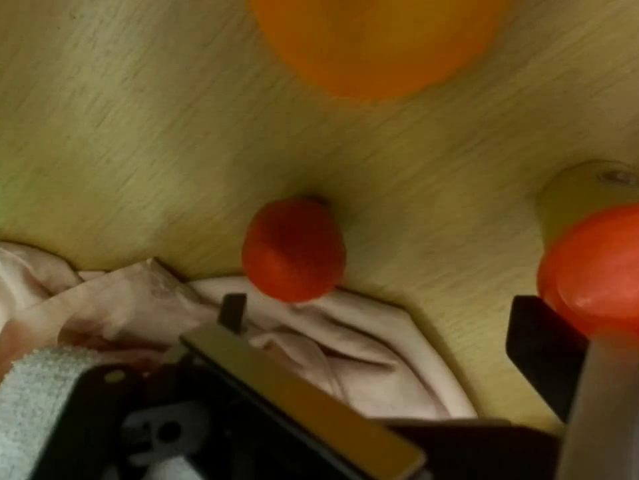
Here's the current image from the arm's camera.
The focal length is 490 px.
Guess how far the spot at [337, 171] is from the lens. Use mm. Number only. 211
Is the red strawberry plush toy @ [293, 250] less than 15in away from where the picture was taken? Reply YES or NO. YES
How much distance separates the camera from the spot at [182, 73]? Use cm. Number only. 20.3
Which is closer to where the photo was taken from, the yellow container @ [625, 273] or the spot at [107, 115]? yellow container @ [625, 273]
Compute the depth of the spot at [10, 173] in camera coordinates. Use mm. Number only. 252
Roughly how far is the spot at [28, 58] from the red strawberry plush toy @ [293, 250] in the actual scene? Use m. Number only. 0.152
